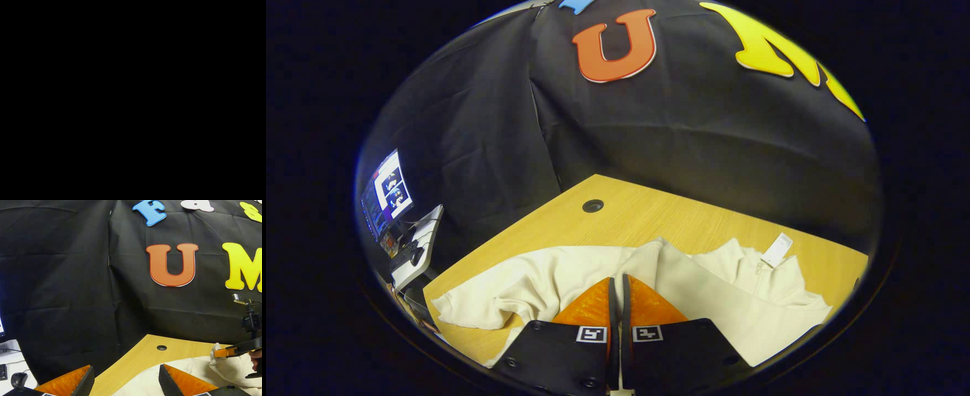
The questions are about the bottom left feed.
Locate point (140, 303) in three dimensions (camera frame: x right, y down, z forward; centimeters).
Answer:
(5.8, 4.3, 83.7)

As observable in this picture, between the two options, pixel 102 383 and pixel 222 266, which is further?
pixel 222 266

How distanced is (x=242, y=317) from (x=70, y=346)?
3.343ft

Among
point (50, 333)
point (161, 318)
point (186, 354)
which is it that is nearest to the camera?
point (186, 354)

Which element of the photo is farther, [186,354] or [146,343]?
[146,343]

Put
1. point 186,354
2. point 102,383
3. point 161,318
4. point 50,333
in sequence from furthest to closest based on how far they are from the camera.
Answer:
point 161,318 > point 50,333 > point 186,354 > point 102,383

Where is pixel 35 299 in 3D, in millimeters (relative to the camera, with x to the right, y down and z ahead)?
(-501, -10, 561)

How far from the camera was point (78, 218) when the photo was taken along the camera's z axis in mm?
665

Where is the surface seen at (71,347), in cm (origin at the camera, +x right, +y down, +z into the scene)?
(-36.6, 33.4, 68.8)

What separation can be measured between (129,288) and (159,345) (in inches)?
17.56

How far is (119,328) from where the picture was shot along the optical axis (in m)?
0.887

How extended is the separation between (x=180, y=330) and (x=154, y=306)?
233mm

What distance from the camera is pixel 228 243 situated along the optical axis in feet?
1.738

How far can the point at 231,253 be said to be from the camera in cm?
53.0

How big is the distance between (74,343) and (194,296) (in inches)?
30.22

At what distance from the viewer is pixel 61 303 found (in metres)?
0.660

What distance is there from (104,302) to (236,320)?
2.651 feet

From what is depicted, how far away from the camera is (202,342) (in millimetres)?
607

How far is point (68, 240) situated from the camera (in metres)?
0.652

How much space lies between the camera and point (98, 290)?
0.798 m

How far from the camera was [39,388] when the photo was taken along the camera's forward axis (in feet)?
0.203

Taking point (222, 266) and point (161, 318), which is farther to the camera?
point (161, 318)

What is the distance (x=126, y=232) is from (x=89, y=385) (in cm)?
93.3
